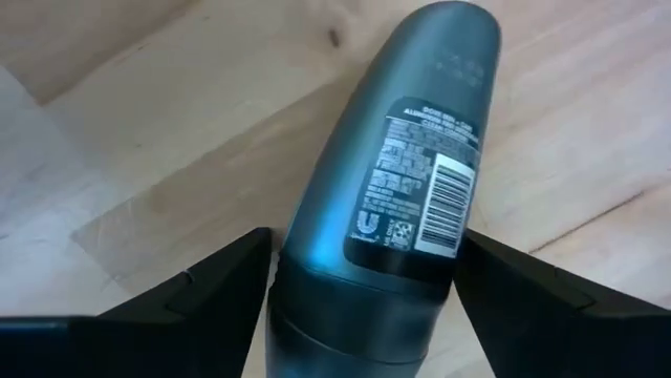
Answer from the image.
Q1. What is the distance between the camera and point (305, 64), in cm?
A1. 9.1cm

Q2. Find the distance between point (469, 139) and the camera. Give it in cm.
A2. 8.6cm

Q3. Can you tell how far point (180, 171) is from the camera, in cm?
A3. 9.6cm

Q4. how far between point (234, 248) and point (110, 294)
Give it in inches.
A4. 2.0in

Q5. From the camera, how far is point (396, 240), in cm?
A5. 7.9cm

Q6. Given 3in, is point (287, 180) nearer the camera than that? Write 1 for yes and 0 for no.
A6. 0

